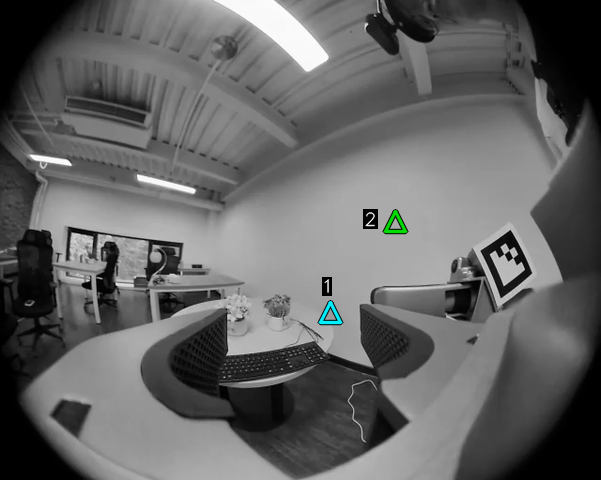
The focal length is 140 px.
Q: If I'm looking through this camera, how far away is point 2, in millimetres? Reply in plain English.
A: From where the picture was taken, point 2 is about 1148 millimeters away.
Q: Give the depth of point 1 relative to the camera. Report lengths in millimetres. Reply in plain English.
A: The picture puts point 1 at a depth of 1476 millimeters.
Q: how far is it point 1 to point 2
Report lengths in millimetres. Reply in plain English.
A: Measured in 3D, the distance from point 1 to point 2 is 1175 millimeters.
